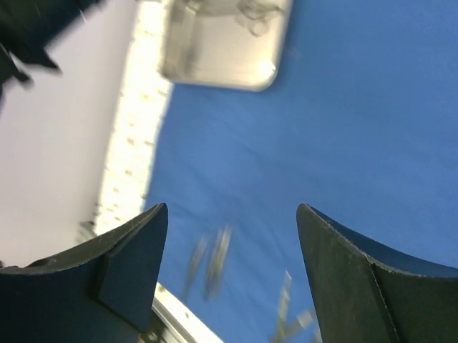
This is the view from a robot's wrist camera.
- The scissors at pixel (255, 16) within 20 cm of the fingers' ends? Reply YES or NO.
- NO
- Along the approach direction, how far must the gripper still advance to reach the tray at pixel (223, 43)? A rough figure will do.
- 38 cm
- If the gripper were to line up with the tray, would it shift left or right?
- Left
